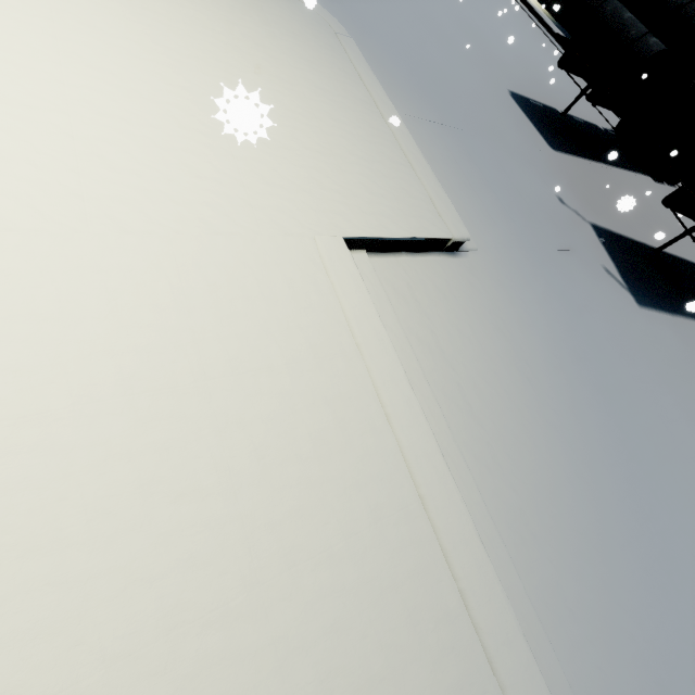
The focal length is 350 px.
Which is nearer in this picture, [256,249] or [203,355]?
[203,355]

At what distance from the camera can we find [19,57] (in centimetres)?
286

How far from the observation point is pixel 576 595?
10.2ft

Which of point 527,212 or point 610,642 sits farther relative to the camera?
point 527,212

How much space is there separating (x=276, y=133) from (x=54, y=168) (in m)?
2.15

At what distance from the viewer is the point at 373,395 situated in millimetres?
2812

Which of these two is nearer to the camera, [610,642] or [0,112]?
[0,112]

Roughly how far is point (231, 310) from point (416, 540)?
2.13 meters

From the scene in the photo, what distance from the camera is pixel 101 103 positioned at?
2990mm

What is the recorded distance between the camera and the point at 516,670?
2.28 meters

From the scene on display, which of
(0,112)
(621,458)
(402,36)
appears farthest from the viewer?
(402,36)

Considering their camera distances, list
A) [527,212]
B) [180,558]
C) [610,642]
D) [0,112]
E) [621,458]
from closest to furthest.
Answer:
[180,558] < [0,112] < [610,642] < [621,458] < [527,212]

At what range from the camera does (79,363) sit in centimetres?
204

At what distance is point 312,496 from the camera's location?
2258 millimetres

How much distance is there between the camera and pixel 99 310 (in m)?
2.22

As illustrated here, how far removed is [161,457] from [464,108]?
8.73 m

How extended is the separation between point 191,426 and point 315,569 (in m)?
1.14

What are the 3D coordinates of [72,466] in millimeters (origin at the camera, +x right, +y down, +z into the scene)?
(-1444, 624, 1823)

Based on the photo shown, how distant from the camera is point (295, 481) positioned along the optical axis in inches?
89.0

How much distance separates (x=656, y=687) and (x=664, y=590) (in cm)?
91

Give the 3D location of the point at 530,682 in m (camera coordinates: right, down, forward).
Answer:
(1.20, 2.19, 2.28)

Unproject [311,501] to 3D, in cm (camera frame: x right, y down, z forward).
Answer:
(-23, 99, 224)

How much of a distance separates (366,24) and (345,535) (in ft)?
31.0
